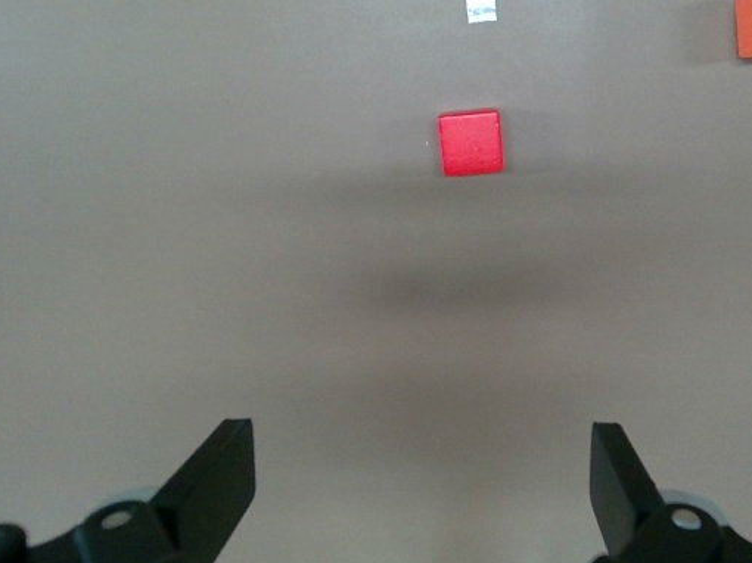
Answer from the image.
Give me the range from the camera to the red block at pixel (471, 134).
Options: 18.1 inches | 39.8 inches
18.1 inches
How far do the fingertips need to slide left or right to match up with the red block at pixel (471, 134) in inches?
right: 0.7 inches
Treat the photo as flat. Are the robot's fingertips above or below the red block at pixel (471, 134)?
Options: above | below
below
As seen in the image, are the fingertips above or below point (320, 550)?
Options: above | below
above
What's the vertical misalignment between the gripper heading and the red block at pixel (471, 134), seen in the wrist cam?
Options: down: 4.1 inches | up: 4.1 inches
up: 4.1 inches
